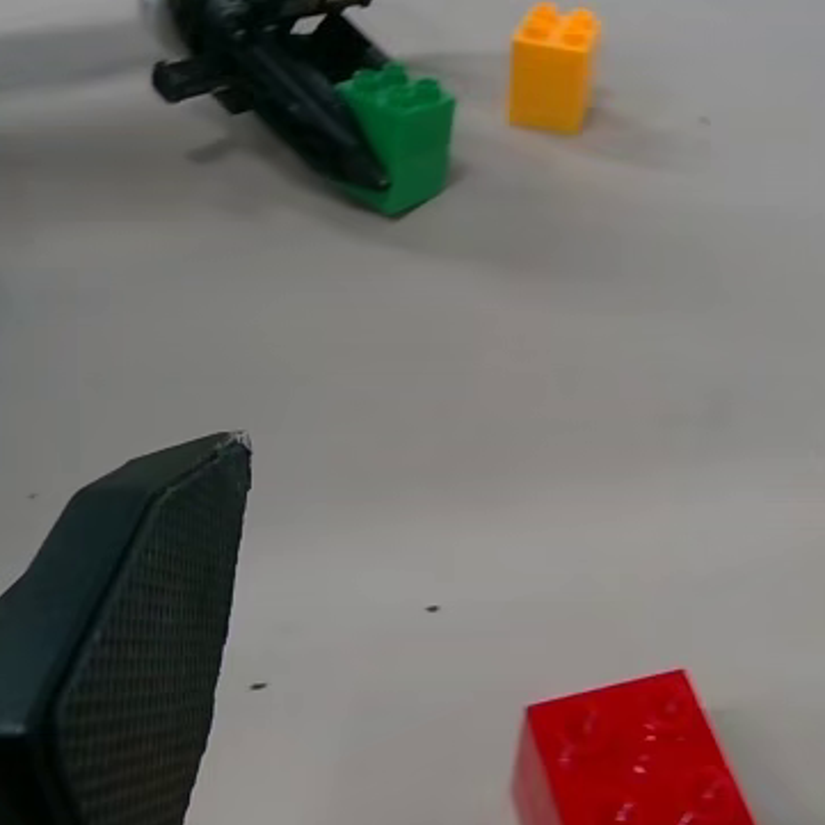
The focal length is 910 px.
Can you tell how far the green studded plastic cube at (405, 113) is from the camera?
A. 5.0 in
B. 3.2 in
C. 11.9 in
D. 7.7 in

C.

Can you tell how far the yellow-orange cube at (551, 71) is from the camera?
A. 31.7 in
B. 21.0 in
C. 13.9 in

C.

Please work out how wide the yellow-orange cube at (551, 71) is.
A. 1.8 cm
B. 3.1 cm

B.

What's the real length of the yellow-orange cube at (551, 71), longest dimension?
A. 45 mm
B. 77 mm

A.

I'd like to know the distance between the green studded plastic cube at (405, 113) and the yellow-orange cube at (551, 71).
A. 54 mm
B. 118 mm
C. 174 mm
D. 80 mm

D.

